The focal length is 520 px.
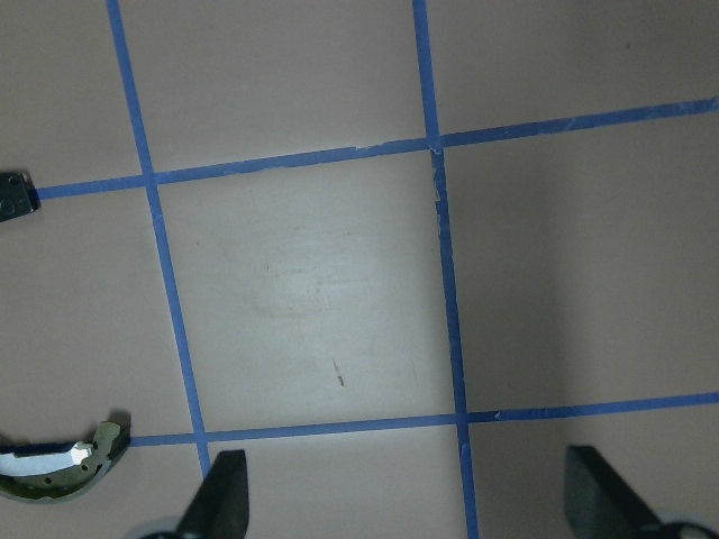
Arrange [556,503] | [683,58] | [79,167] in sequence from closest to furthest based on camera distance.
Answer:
[683,58]
[79,167]
[556,503]

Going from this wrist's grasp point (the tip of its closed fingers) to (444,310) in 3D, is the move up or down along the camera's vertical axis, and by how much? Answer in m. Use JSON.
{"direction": "up", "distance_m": 0.025}

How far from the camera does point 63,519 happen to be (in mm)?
515

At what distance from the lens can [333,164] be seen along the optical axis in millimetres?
421

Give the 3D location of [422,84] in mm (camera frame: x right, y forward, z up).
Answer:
(47, 403, 145)

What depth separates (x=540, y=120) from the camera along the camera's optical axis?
15.81 inches

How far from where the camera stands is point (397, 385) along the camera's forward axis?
45.7cm

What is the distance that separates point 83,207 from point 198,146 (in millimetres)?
116

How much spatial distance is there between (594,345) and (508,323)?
7.4 centimetres

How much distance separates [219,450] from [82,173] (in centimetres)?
27.4

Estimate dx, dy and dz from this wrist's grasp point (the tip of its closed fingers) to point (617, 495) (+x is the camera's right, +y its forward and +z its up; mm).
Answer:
(45, -43, 7)

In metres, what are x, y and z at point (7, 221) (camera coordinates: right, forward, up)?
(-0.311, 0.454, 0.044)

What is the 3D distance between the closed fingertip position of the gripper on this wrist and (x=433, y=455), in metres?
0.33

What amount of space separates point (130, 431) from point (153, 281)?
149 millimetres

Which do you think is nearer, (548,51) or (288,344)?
(548,51)

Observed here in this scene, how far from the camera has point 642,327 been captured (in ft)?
1.41

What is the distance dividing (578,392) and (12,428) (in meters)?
0.52

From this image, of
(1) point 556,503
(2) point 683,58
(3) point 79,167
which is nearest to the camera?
(2) point 683,58

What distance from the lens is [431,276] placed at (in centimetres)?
43.4

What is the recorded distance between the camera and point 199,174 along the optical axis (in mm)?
432

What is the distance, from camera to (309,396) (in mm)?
466

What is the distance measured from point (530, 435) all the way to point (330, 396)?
0.18 metres

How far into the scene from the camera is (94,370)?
0.48 m

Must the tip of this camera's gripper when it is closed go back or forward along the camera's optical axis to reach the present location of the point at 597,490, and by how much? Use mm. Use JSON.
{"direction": "back", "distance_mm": 36}

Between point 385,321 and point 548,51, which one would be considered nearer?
point 548,51

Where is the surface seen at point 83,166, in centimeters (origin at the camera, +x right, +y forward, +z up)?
(-23.5, 43.8, 8.8)

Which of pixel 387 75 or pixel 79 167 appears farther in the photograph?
pixel 79 167
